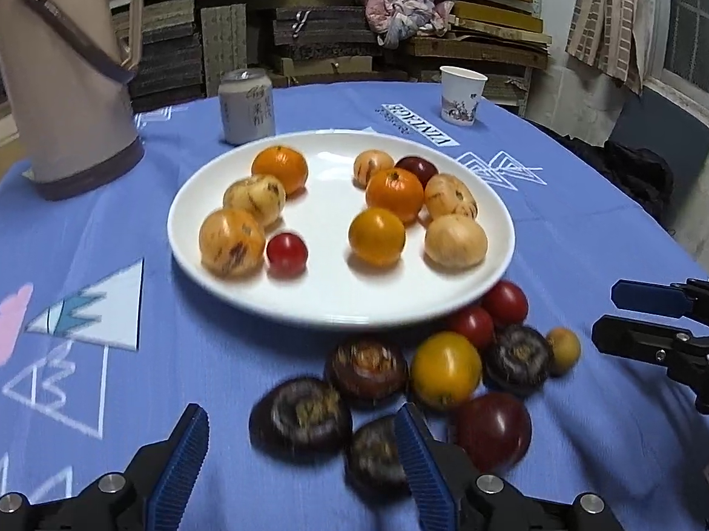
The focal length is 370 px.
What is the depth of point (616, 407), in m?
0.171
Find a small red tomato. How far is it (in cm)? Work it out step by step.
Pixel: (286, 249)
Edge pixels: (287, 232), (287, 277)
Apparent size = 277 - 232 = 45 px
True size ≈ 2.8 cm
Distance from the camera = focal length · true size / apparent size = 370 · 2.8 / 45 = 23.0 cm
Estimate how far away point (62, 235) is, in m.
0.316
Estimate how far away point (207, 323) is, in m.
0.231
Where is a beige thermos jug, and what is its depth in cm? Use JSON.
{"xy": [66, 71], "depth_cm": 27.3}
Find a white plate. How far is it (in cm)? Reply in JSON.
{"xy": [339, 295], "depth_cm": 23.3}
